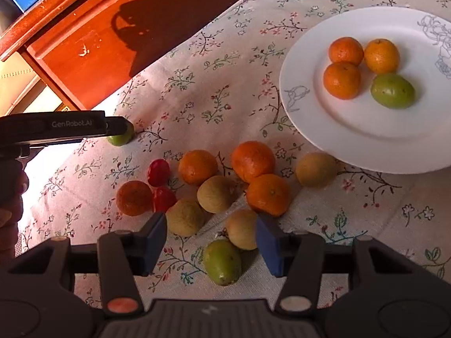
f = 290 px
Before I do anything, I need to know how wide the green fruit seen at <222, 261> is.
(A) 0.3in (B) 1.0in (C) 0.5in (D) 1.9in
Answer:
(B)
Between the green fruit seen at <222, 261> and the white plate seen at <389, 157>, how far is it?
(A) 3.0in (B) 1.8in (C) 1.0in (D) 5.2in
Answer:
(D)
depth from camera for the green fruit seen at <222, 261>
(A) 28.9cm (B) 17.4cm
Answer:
(B)
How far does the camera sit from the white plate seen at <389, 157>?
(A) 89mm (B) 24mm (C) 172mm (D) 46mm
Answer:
(C)
